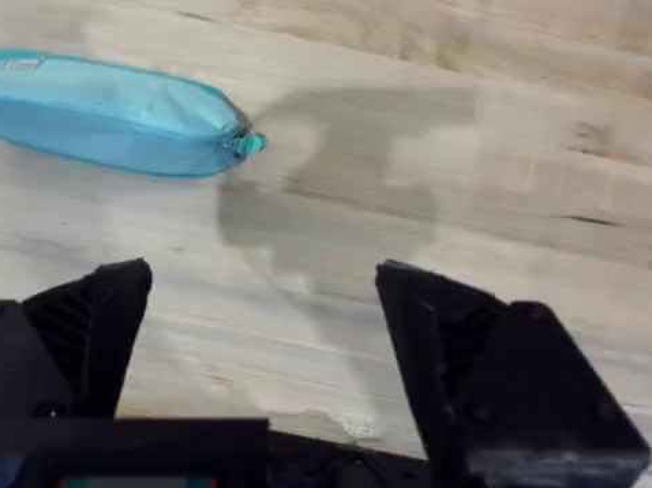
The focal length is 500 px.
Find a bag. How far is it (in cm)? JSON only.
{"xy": [135, 120], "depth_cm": 38.0}
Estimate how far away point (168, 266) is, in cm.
48.1
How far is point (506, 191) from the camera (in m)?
0.460
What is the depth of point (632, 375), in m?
0.493
